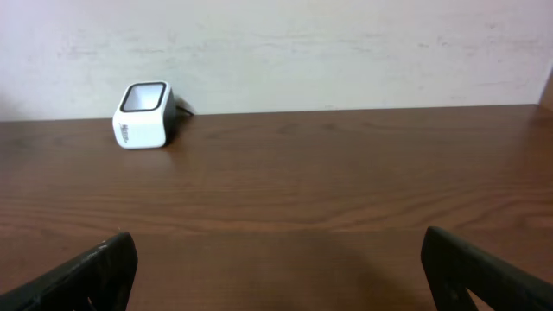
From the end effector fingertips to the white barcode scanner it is 44.7 centimetres.
